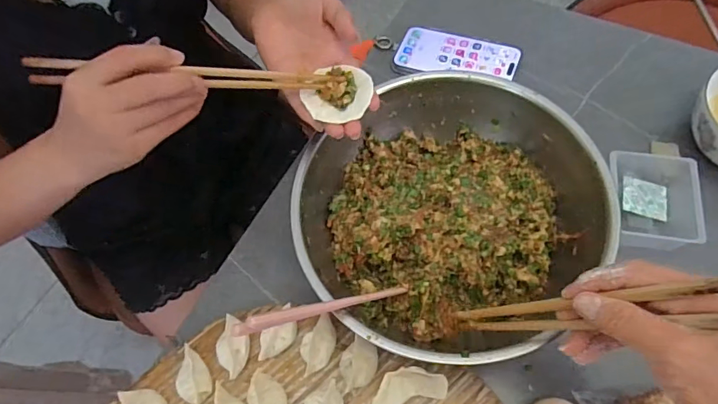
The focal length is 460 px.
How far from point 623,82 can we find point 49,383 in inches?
34.12

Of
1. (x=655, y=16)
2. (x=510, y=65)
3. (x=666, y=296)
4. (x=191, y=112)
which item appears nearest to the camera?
(x=666, y=296)

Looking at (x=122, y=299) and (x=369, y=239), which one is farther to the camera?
(x=122, y=299)

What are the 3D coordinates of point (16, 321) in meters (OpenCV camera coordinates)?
(-0.925, 0.324, 1.243)

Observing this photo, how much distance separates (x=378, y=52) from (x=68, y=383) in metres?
0.670

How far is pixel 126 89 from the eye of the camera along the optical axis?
0.329 metres

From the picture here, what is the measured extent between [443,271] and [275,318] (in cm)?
18.0

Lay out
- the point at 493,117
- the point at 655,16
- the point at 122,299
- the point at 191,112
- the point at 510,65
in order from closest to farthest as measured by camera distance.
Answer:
the point at 191,112 < the point at 493,117 < the point at 510,65 < the point at 122,299 < the point at 655,16

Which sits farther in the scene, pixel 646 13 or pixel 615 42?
pixel 646 13

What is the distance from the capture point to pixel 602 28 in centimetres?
58.8

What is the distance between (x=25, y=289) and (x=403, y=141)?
128.7 centimetres

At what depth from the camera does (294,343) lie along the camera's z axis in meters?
0.426

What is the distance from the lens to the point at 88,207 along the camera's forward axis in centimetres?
69.8

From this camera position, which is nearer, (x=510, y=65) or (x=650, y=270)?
(x=650, y=270)

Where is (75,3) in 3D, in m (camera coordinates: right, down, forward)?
(-0.263, -0.185, 0.428)

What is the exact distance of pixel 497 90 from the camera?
44.9 cm

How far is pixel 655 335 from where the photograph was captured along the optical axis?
9.83 inches

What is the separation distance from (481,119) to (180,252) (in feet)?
1.622

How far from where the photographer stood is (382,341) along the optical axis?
0.352m

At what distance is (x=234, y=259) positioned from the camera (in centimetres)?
49.1

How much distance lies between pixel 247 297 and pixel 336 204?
136 millimetres

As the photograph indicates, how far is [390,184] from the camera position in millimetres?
444

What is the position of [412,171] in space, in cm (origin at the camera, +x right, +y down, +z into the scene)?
(5.2, -3.0, 44.9)
